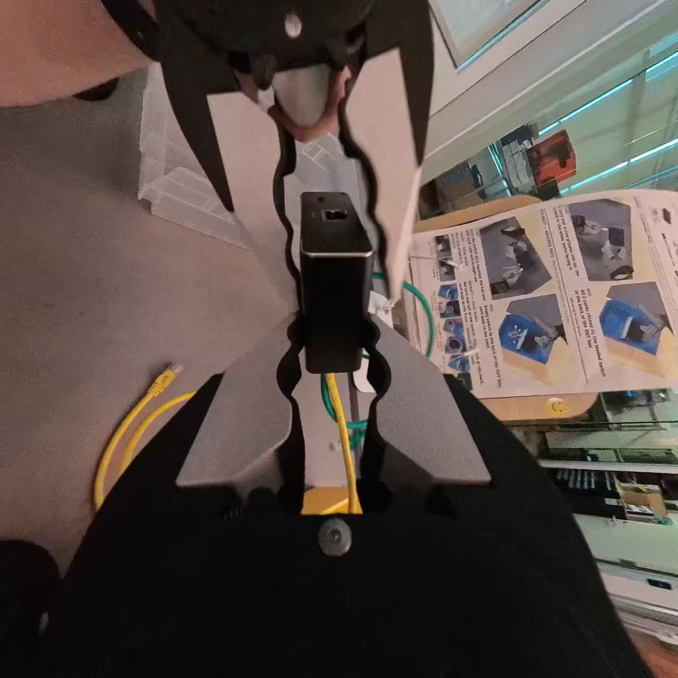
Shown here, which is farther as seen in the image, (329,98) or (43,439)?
(43,439)

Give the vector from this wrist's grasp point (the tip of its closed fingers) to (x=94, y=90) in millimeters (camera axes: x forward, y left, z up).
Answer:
(156, 265, 258)

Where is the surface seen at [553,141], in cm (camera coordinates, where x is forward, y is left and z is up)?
(308.4, -232.6, 214.2)

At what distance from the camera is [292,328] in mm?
121

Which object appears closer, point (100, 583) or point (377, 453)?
point (100, 583)

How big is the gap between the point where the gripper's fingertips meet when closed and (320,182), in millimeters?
491

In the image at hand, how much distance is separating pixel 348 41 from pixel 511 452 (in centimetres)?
15.5

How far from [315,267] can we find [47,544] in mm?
302

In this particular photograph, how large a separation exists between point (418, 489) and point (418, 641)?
0.089 feet

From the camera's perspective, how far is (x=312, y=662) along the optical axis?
0.038m

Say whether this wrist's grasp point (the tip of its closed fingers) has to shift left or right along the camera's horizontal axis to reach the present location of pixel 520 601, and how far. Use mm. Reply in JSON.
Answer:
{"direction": "right", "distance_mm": 29}

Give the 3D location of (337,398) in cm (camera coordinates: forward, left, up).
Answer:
(19.6, 0.1, -4.1)

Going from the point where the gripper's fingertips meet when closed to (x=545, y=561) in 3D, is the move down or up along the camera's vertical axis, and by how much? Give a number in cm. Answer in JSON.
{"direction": "down", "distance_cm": 5.1}

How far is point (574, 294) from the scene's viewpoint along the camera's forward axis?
393mm

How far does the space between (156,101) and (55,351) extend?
0.279 m

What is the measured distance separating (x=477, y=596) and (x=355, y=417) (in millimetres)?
485

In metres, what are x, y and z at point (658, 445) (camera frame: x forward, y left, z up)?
(4.343, -4.871, -1.631)

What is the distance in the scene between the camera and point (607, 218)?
0.405 meters

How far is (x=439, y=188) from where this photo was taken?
11.482 ft

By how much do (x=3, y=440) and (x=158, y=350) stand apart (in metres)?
0.125

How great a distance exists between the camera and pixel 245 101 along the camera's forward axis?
4.30 inches

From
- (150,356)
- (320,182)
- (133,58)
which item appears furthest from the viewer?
(320,182)

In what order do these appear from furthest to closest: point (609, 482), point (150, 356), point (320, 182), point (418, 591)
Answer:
point (609, 482) > point (320, 182) > point (150, 356) > point (418, 591)

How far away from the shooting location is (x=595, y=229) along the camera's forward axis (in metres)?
0.404

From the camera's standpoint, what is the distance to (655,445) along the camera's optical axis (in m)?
4.434

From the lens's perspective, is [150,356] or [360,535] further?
[150,356]

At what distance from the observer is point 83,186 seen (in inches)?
11.10
